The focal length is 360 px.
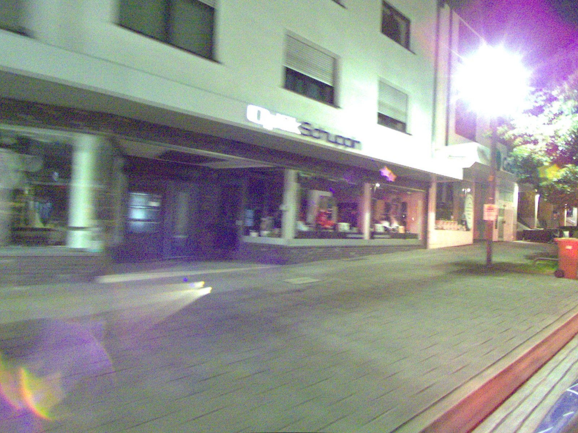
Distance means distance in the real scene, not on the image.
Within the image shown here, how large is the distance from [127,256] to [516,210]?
20511mm

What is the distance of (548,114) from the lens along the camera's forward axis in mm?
10853

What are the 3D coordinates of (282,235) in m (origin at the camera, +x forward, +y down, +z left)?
(9.69, 0.49, 0.17)

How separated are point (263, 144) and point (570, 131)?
7538mm

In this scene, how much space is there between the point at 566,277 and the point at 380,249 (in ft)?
16.9

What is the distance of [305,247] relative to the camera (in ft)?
32.3

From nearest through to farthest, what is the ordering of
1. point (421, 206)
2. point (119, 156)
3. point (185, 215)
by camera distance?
point (119, 156)
point (185, 215)
point (421, 206)

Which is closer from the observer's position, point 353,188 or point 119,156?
point 119,156

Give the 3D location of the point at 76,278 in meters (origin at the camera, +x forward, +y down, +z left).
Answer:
(6.38, 1.06, 3.77)

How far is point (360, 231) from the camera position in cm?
1158

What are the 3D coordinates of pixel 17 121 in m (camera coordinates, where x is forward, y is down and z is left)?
(5.99, -1.53, 4.53)

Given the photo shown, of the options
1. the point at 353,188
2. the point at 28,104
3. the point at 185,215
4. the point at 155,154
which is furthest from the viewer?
the point at 353,188

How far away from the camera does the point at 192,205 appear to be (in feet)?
34.0

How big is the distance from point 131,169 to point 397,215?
9791 millimetres

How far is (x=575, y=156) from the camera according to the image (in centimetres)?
942

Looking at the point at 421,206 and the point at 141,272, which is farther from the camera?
the point at 421,206

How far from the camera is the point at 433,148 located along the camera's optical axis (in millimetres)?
14187

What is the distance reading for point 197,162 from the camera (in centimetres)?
1022

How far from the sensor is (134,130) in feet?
22.6

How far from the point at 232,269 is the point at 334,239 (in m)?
3.59

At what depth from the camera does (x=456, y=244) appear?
1539 centimetres

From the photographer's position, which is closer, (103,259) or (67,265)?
(67,265)

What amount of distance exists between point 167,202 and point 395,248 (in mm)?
7784
